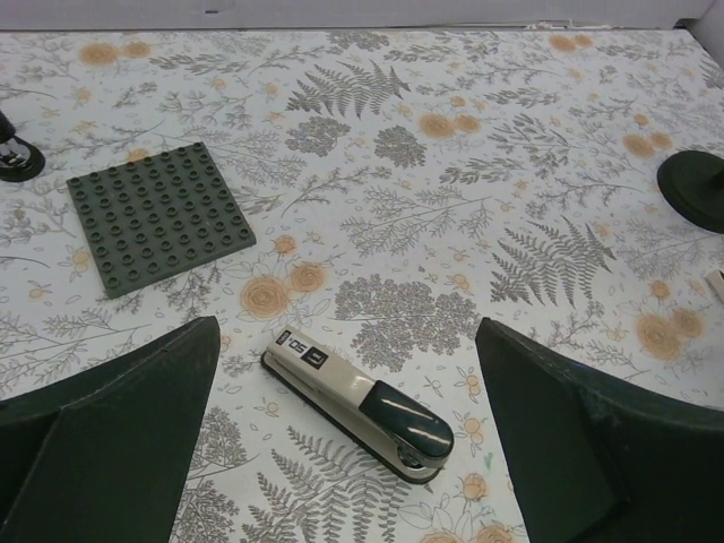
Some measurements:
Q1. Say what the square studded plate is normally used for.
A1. Building with toy bricks

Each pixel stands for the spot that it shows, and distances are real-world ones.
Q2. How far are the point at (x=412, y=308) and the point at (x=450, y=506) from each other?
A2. 15.7 centimeters

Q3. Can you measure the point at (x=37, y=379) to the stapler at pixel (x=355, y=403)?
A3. 23.2 centimeters

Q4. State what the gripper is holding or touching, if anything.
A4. The gripper doesn't appear to be holding or touching anything.

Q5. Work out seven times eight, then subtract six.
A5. 50

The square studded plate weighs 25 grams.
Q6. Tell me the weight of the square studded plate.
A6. The square studded plate weighs 25 grams.

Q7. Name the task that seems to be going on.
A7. Probably picking up the stapler

